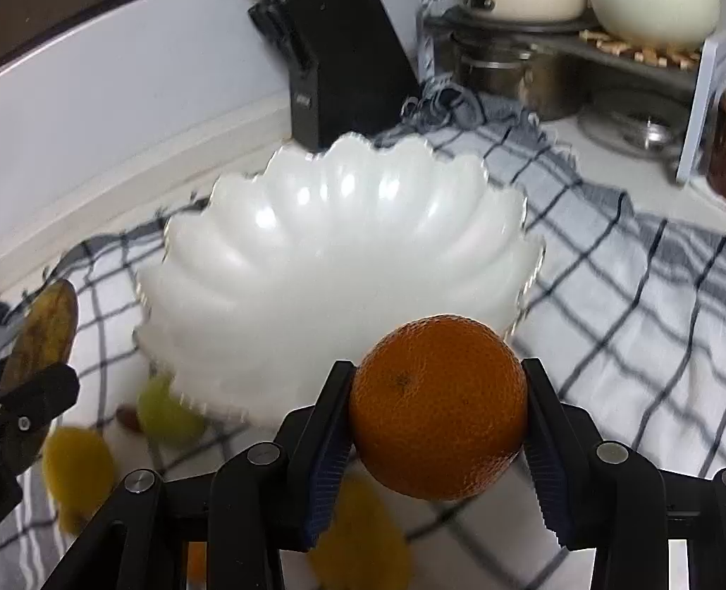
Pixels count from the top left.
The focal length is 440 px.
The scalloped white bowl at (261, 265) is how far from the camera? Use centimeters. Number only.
37.4
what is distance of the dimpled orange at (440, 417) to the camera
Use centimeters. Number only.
8.9
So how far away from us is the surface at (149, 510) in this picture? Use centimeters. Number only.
6.4
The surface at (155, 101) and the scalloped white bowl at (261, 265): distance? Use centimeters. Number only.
29.1
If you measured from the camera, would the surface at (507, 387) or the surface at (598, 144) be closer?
surface at (507, 387)
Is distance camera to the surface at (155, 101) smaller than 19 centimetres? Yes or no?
no
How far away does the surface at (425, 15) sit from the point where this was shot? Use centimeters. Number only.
50.4
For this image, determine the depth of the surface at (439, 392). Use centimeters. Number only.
9.2
